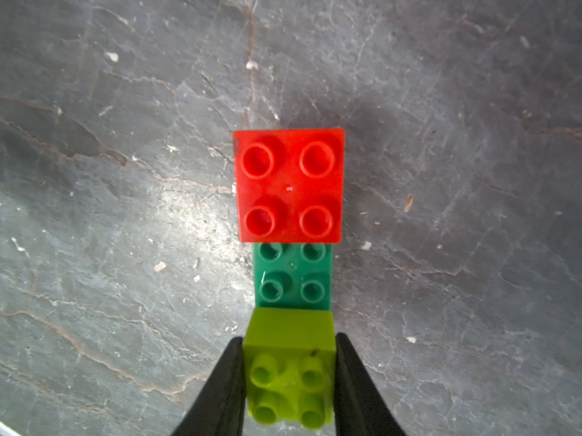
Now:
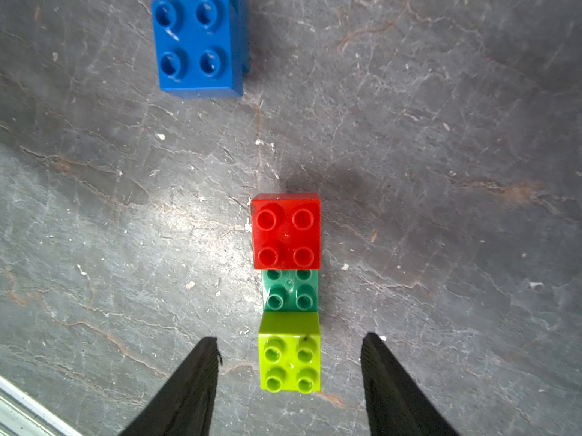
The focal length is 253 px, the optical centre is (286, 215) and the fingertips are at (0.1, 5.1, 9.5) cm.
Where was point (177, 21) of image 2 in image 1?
out of view
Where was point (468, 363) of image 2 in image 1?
[520, 373]
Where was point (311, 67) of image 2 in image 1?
out of view
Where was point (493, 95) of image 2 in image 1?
out of view
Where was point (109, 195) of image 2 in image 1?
[47, 143]
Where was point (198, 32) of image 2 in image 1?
out of view
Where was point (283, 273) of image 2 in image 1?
[283, 250]
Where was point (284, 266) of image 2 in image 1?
[285, 238]
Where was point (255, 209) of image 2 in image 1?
[239, 144]
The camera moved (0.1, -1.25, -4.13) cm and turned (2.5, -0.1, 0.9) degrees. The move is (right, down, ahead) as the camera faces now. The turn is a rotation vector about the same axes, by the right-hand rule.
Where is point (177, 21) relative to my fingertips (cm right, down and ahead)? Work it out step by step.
Same point in image 1: out of view, so can't triangulate
Depth by eye ≈ 9.7 cm
Right of the camera ≈ -4.2 cm
Down from the camera ≈ -6.9 cm
From the fingertips = (right, down, depth) − fingertips = (-4.2, -6.9, 9.7) − (0.1, 5.1, 9.5) = (-4.3, -12.0, 0.2) cm
Would the fingertips close on that exact spot? no
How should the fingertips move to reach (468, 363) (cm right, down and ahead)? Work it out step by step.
Same point in image 1: (520, 373)
Lens distortion: small
With the camera's turn undone = (520, 373) rotated by (-2.5, 0.1, -0.9) degrees = (530, 385)
Disparity in x = 530 − 468 = 62 px
Pixels from centre = 530 − 286 = 244 px
Depth = (focal length × move right − pixels from centre × move ahead) ÷ disparity = (253 × 0.1 − 244 × (-4.13)) ÷ 62 = (25.3 − (-1007.72)) ÷ 62 = 1033.02 ÷ 62 = 16.7 cm
Right of the camera ≈ 12.0 cm
Down from the camera ≈ 9.1 cm
From the fingertips = (right, down, depth) − fingertips = (12.0, 9.1, 16.7) − (0.1, 5.1, 9.5) = (11.9, 4.0, 7.2) cm
Would the fingertips close on that exact spot? no
